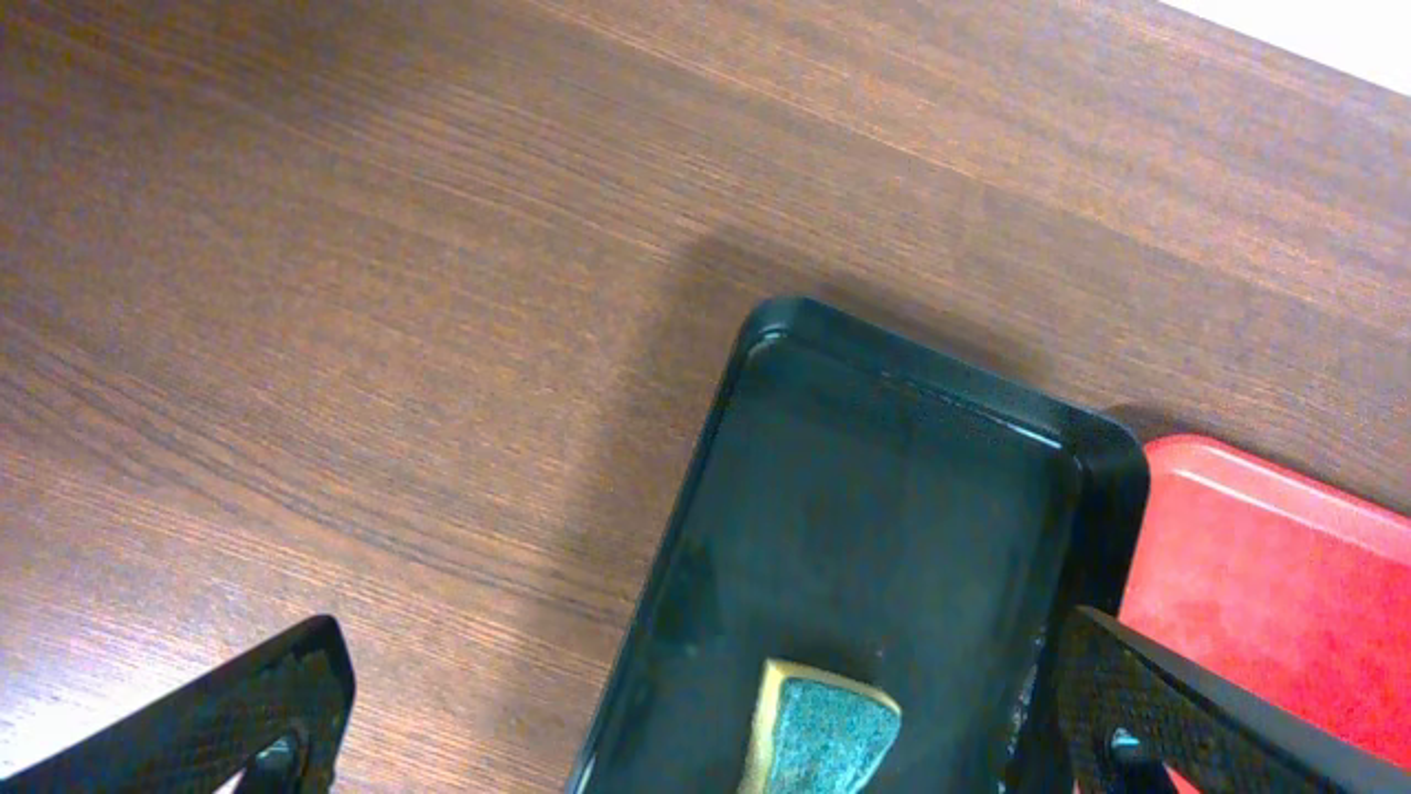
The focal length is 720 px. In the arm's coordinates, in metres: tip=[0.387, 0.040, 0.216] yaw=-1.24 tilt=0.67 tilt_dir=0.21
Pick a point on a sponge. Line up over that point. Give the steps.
Sponge: pixel (825, 728)
Where the gripper would land: (656, 582)
Error right in the image ≈ 0.068 m
Error up in the image ≈ -0.055 m
Image right, in the arm's axes = (cos(yaw), sin(yaw)) = (cos(-1.24), sin(-1.24)) = (0.325, -0.946)
Image up, in the arm's axes = (-sin(yaw), cos(yaw)) = (0.946, 0.325)
Move = error right * image right + error up * image up = 0.068 * (0.325, -0.946) + (-0.055) * (0.946, 0.325) = (-0.030, -0.082) m
New position = tip + move = (0.387, 0.040) + (-0.030, -0.082) = (0.357, -0.042) m
Distance to move = sqrt((-0.030)^2 + (-0.082)^2) = 0.087 m
Already lined up (within 0.02 m)? 0.087 >= 0.02, so no
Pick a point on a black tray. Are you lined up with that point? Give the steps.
Black tray: pixel (909, 514)
Where the gripper would land: (656, 582)
Error right in the image ≈ 0.116 m
Error up in the image ≈ 0.031 m
Image right, in the arm's axes = (cos(yaw), sin(yaw)) = (cos(-1.24), sin(-1.24)) = (0.325, -0.946)
Image up, in the arm's axes = (-sin(yaw), cos(yaw)) = (0.946, 0.325)
Move = error right * image right + error up * image up = 0.116 * (0.325, -0.946) + 0.031 * (0.946, 0.325) = (0.067, -0.100) m
New position = tip + move = (0.387, 0.040) + (0.067, -0.100) = (0.454, -0.060) m
Distance to move = sqrt(0.067^2 + (-0.100)^2) = 0.120 m
Lined up (within 0.02 m)? 0.120 >= 0.02, so no
